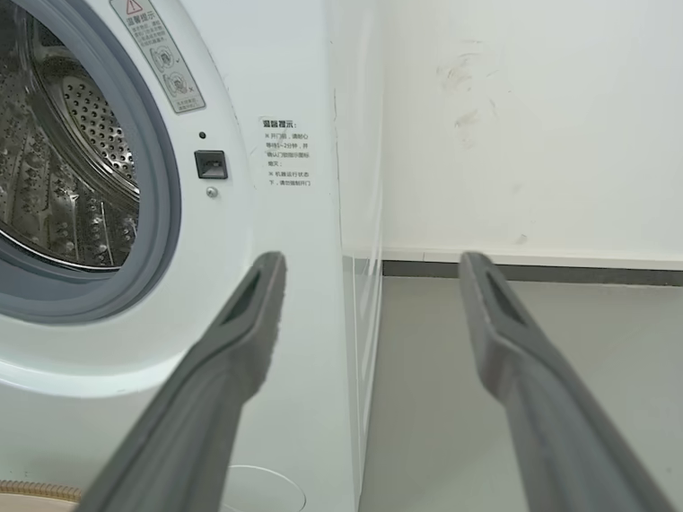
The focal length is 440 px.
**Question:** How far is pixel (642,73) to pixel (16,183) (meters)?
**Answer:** About 1.070 m.

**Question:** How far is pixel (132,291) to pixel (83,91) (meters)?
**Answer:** About 0.487 m.

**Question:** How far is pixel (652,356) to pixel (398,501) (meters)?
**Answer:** About 0.551 m.

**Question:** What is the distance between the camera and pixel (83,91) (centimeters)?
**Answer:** About 72.8 cm.

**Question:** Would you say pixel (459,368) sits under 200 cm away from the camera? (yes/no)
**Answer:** Yes.

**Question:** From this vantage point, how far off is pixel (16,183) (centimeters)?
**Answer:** About 68.5 cm.

